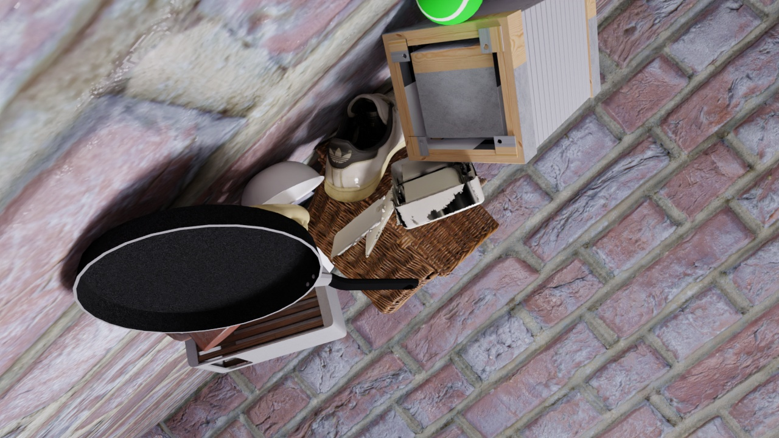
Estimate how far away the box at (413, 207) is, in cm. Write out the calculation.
Endpoints: (331, 255), (482, 185)
True size ≈ 19.3 cm
Apparent size = sqrt((482 - 331)^2 + (255 - 185)^2) = 166 px
Focal length ≈ 560 px
Depth = focal length * true size / apparent size = 560 * 19.3 / 166 = 65.1 cm
